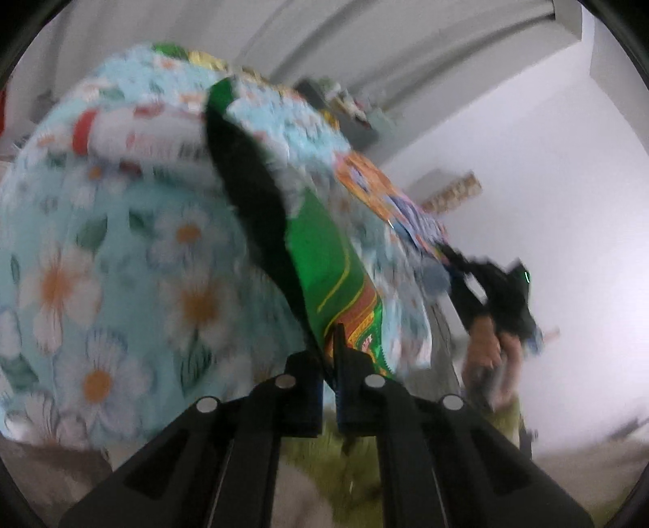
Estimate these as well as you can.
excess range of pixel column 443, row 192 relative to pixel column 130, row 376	1.52 metres
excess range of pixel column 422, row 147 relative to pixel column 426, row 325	1.07 metres
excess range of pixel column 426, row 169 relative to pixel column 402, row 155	0.31 metres
